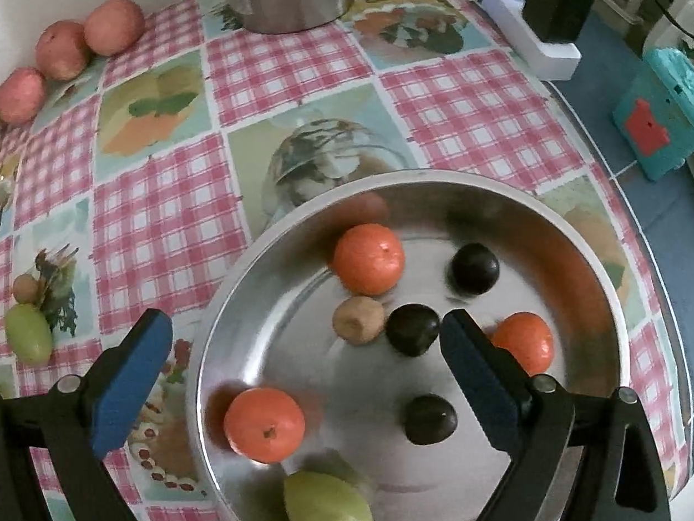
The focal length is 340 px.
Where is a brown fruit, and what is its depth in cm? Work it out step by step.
Location: (359, 320)
Opposite edges: (341, 338), (377, 301)
Size in pixels = √((377 − 341)² + (338 − 301)²) = 52 px
Actual size ≈ 2.5 cm
Depth = focal length × actual size ÷ size in pixels = 340 × 2.5 ÷ 52 = 16.3 cm
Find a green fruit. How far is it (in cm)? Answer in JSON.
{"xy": [312, 503], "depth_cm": 11.6}
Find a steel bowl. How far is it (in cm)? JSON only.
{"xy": [266, 325], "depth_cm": 17.7}
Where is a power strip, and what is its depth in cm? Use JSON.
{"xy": [553, 62], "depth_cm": 19.8}
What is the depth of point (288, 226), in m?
0.169
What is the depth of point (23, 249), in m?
0.241
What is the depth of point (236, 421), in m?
0.136
